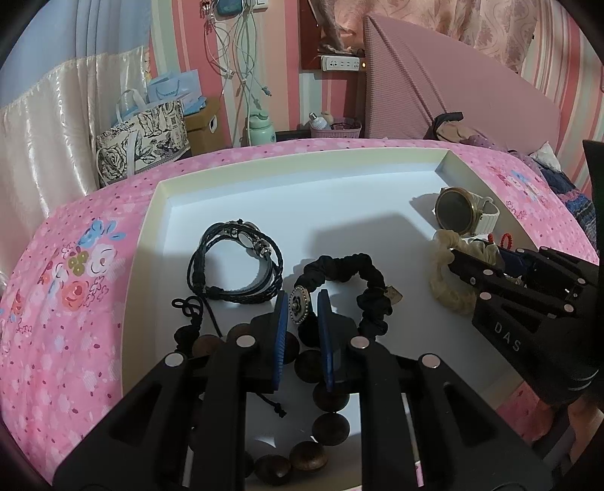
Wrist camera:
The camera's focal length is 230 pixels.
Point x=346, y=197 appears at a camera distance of 8.5 inches.
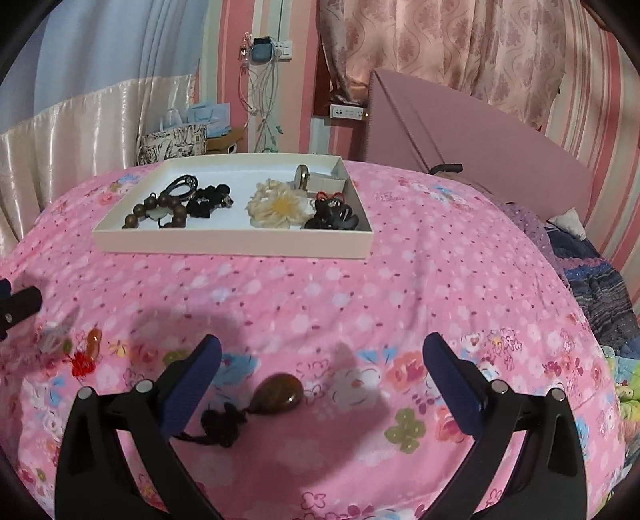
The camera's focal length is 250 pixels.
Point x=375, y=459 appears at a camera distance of 4.4 inches.
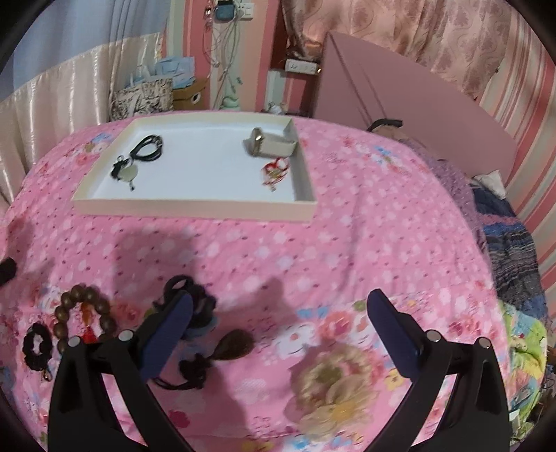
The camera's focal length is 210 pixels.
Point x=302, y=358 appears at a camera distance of 6.4 inches.
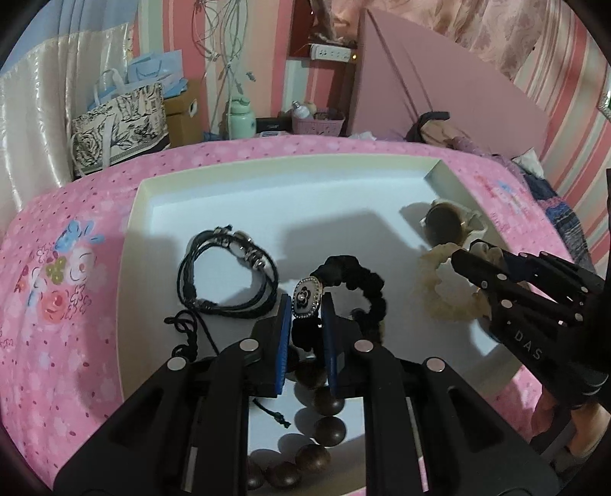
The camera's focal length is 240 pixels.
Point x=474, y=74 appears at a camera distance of 27.5 inches.
